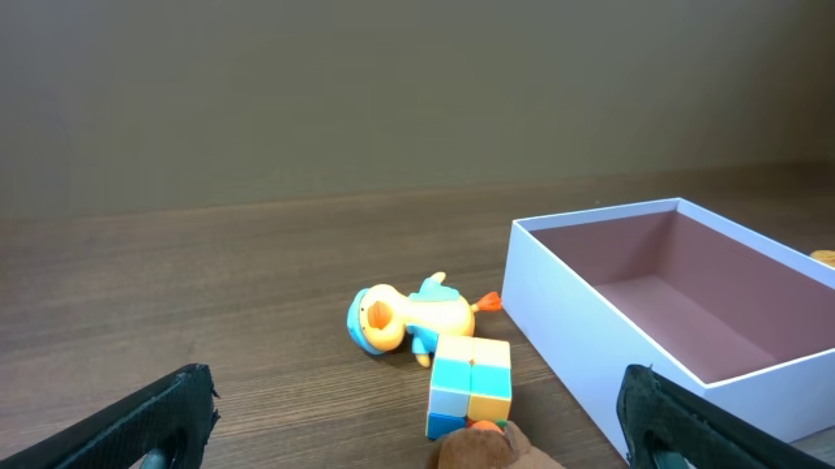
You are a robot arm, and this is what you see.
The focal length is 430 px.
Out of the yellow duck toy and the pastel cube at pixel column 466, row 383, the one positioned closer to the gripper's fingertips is the pastel cube.
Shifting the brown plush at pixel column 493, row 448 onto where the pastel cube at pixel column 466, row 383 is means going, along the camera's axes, 0.7 cm left, 1.3 cm up and 5.3 cm forward.
